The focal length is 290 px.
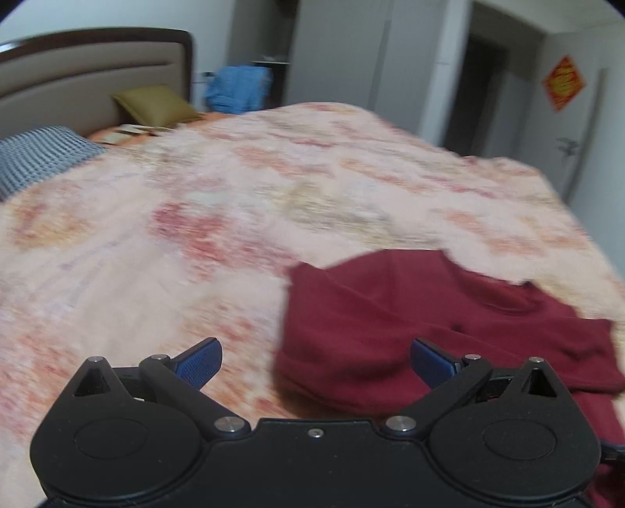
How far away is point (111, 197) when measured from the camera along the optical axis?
403 millimetres

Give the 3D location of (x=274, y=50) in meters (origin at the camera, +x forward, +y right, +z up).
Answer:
(2.563, -0.469, 2.438)

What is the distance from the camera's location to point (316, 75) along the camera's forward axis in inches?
88.69

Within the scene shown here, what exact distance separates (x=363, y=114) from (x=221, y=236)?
126.3cm

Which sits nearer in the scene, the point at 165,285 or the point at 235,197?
the point at 165,285

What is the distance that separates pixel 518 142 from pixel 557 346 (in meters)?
2.802

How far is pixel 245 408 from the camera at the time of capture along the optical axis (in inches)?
7.66

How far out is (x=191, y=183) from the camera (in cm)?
49.8

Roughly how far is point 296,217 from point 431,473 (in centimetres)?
41.8

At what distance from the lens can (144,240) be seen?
1.104 ft

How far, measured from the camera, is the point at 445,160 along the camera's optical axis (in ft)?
3.498

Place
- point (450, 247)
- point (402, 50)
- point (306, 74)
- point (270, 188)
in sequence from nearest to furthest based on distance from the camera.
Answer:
1. point (450, 247)
2. point (270, 188)
3. point (402, 50)
4. point (306, 74)

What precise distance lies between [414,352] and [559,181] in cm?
238.7

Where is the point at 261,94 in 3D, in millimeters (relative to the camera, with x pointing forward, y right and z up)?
(2086, -450, 1458)

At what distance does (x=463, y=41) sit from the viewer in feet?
5.665

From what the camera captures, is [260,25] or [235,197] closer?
[235,197]

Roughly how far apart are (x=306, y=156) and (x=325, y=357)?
0.662m

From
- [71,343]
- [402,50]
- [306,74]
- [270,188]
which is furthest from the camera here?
[306,74]

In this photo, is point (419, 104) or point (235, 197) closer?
point (235, 197)

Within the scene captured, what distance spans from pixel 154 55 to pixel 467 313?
186.6 centimetres

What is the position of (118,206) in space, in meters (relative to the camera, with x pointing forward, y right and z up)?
(0.390, -0.323, 0.104)

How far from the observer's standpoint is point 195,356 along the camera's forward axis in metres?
0.109

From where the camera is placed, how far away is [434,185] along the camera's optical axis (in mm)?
757
